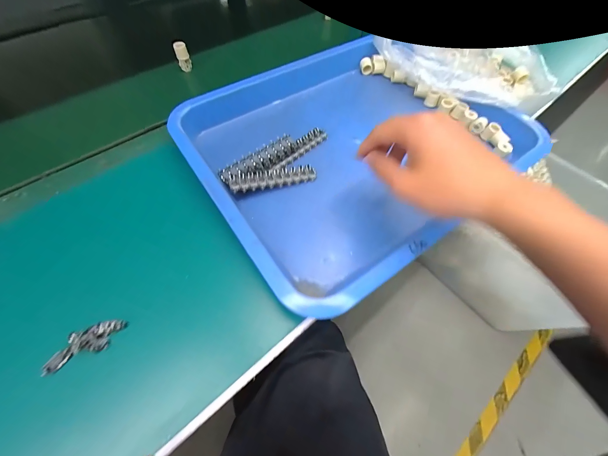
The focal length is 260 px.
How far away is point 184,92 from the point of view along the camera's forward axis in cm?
47.9

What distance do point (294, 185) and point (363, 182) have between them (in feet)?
0.292

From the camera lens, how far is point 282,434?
0.953 ft

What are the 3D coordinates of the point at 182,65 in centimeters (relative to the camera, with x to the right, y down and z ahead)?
(-20.9, -27.9, 44.3)

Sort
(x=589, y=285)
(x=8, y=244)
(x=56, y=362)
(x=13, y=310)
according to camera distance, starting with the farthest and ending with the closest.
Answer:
(x=13, y=310), (x=8, y=244), (x=56, y=362), (x=589, y=285)

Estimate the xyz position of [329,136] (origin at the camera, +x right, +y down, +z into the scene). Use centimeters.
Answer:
(3.7, -13.0, 36.7)

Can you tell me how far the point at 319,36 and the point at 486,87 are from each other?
1.275 ft

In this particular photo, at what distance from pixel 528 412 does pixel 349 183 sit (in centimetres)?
107.5

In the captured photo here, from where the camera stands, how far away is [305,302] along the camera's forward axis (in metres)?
0.234

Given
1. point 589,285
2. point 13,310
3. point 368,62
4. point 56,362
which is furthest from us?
point 368,62

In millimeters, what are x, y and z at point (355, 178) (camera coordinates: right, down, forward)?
(67, -65, 334)

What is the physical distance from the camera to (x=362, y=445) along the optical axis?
0.977 ft

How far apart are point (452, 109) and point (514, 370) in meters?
0.992

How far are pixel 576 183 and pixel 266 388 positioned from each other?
1.190 m

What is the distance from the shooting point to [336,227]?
31.8cm

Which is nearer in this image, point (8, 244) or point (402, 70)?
point (8, 244)

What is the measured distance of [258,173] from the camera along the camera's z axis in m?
0.321

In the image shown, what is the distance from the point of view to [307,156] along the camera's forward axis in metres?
0.349

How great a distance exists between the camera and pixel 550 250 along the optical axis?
6.95 inches

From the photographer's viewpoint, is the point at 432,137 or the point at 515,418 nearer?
the point at 432,137

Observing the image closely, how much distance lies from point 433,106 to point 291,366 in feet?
1.454

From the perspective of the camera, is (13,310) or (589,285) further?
(13,310)

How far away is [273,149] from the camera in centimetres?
33.8
